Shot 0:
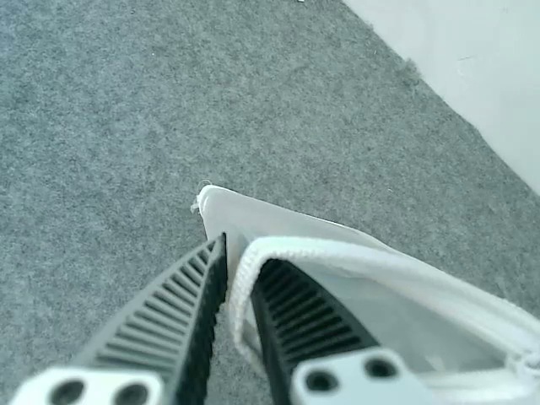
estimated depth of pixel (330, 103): 16.8 inches
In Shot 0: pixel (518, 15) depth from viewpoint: 14.2 inches
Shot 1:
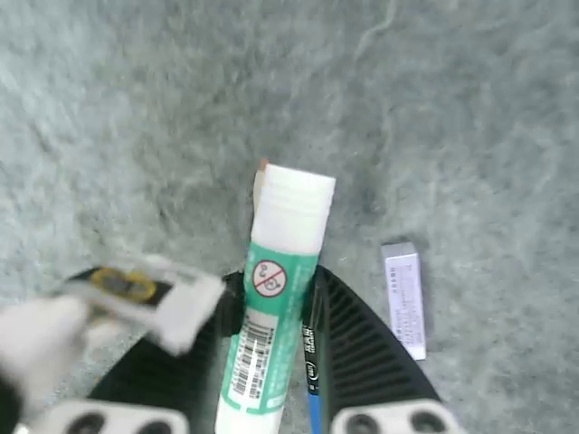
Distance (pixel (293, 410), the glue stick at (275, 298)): 5.5 inches
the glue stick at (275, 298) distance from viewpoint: 5.0 inches
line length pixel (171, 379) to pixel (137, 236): 5.8 inches
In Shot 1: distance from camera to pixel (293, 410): 9.4 inches
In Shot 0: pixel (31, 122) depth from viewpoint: 12.5 inches
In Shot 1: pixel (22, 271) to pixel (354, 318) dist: 8.2 inches
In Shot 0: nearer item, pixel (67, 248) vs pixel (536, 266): pixel (67, 248)
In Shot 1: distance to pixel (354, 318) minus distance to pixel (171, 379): 0.9 inches
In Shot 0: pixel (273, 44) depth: 16.9 inches
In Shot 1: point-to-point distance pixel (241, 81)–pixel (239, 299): 4.3 inches
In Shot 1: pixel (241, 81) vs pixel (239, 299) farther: pixel (241, 81)
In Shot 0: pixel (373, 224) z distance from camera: 15.1 inches
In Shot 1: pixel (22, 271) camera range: 9.1 inches
